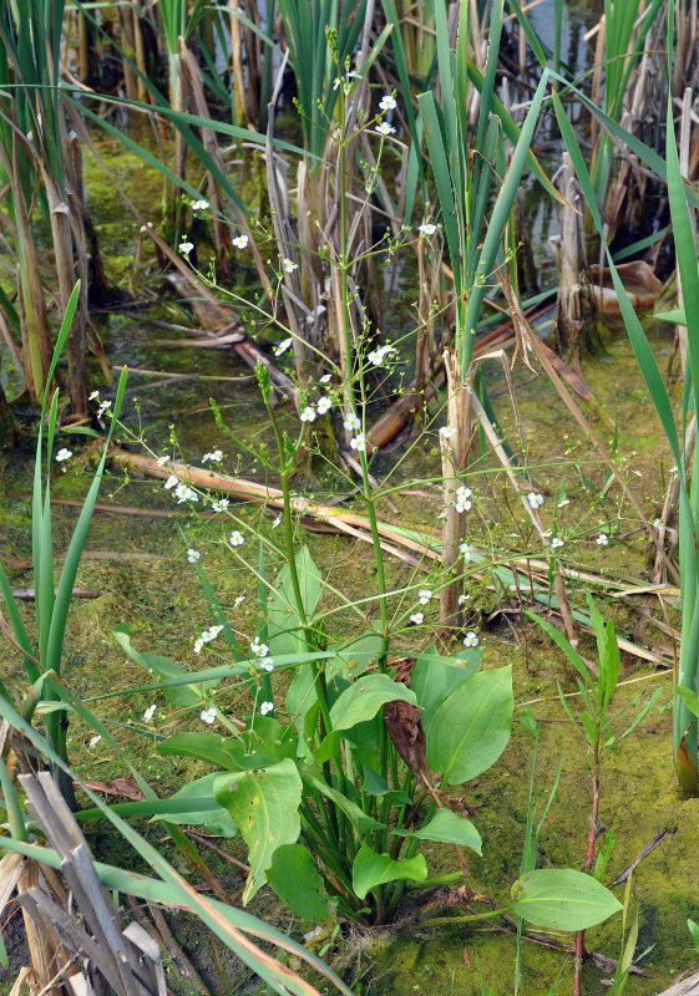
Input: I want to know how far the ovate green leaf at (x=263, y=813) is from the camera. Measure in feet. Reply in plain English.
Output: As far as I can tell, the ovate green leaf at (x=263, y=813) is 4.4 feet from the camera.
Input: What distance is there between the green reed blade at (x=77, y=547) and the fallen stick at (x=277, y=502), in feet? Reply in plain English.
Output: The segment joining the green reed blade at (x=77, y=547) and the fallen stick at (x=277, y=502) has a length of 2.1 feet.
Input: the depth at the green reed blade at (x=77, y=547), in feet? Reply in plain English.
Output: The distance between the camera and the green reed blade at (x=77, y=547) comes out to 4.7 feet.
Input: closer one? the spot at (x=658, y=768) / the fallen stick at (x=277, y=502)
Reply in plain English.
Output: The spot at (x=658, y=768) and the fallen stick at (x=277, y=502) differ in depth, and the closer of them is the spot at (x=658, y=768).
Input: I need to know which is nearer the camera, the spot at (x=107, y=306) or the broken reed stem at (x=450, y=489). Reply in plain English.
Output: Between the spot at (x=107, y=306) and the broken reed stem at (x=450, y=489), the lens is nearest to the broken reed stem at (x=450, y=489).
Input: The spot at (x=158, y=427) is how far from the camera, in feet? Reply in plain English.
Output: The spot at (x=158, y=427) lies at roughly 7.5 feet from the camera.
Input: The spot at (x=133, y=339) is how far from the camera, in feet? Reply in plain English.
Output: The camera is separated from the spot at (x=133, y=339) by 8.2 feet.
